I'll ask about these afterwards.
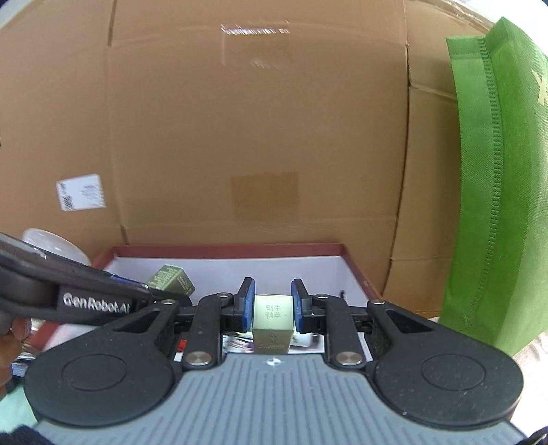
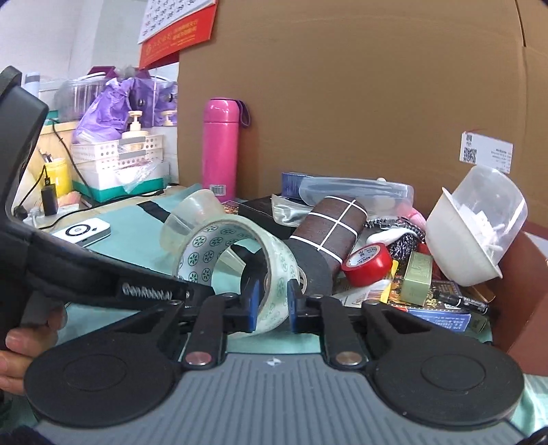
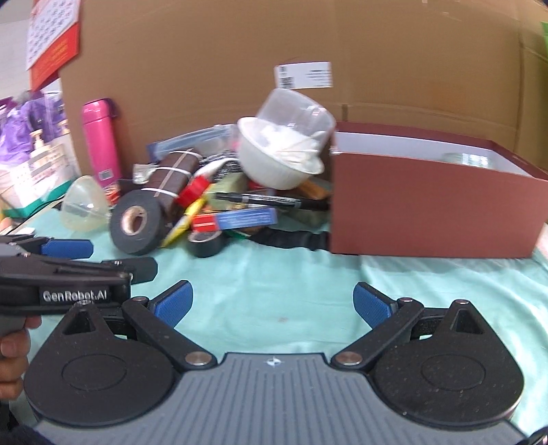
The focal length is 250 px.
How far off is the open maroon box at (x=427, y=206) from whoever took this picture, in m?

0.207 m.

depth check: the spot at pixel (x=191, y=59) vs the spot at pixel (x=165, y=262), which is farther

The spot at pixel (x=191, y=59).

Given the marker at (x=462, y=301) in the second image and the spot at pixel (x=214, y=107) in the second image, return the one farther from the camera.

The spot at pixel (x=214, y=107) in the second image.

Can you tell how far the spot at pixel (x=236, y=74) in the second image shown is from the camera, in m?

0.414 m.

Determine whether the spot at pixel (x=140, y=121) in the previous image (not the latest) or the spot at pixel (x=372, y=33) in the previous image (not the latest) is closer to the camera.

The spot at pixel (x=372, y=33) in the previous image (not the latest).

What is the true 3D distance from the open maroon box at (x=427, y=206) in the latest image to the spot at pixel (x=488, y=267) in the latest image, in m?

0.116 m.

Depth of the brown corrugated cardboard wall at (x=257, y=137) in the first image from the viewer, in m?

0.246 m.

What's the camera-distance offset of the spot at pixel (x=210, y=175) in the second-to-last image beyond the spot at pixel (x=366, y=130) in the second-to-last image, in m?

0.109 m.

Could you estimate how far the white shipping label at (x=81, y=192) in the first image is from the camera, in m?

0.249 m.

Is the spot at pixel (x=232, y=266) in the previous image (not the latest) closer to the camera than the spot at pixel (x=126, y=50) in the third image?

Yes.

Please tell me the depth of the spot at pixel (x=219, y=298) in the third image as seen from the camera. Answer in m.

0.210 m.

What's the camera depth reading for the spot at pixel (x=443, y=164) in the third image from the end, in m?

0.263 m.

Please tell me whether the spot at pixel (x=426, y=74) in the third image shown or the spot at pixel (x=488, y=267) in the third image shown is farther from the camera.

The spot at pixel (x=426, y=74) in the third image shown.

